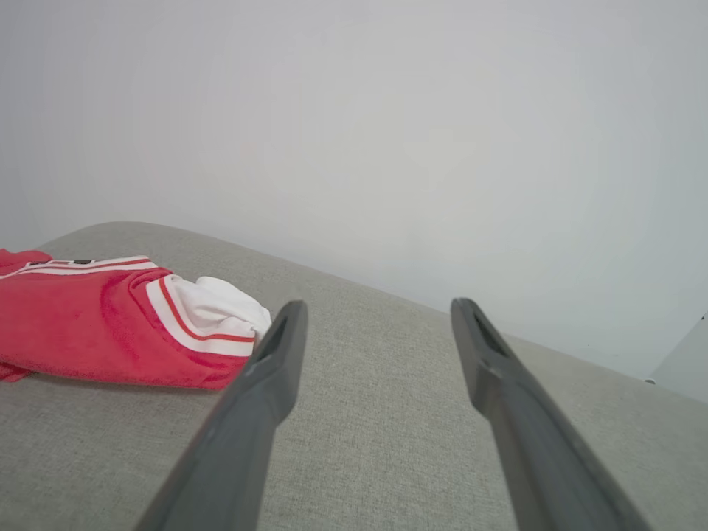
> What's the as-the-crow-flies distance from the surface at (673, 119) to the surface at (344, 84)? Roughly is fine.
Close to 0.48 m.
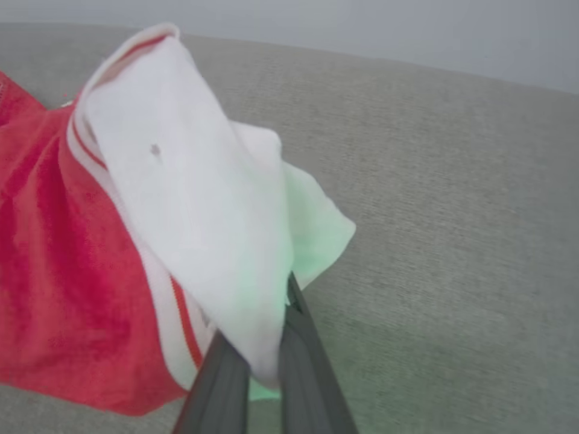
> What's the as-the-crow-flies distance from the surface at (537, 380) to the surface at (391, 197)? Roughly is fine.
Close to 0.12 m.
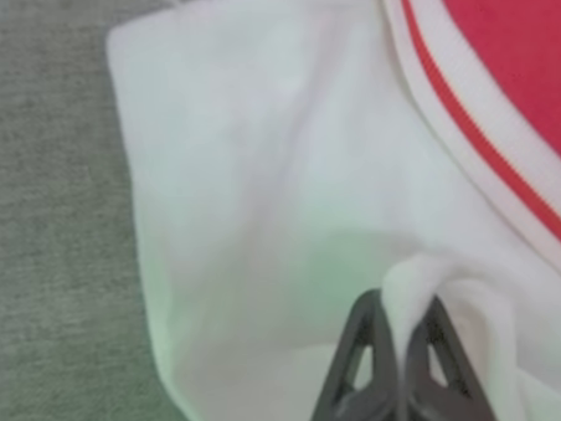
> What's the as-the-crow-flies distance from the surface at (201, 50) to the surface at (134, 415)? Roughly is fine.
Close to 0.07 m.
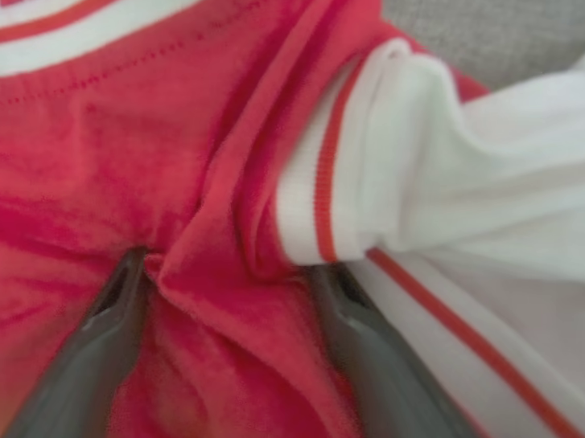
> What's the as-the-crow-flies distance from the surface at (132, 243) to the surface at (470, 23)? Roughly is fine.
Close to 0.10 m.
